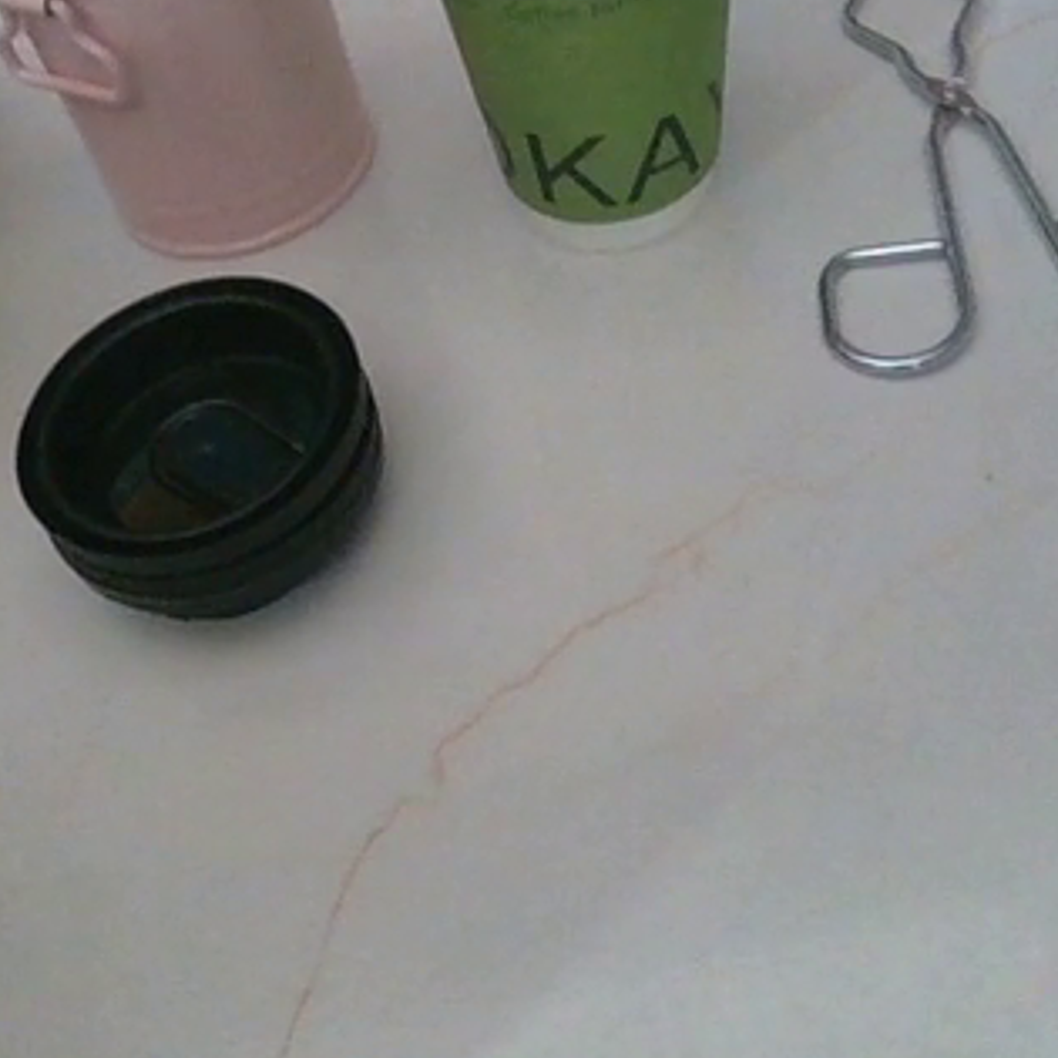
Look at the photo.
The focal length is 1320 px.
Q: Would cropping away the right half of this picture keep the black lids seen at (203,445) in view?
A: Yes
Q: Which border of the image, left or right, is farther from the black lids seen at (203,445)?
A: Right
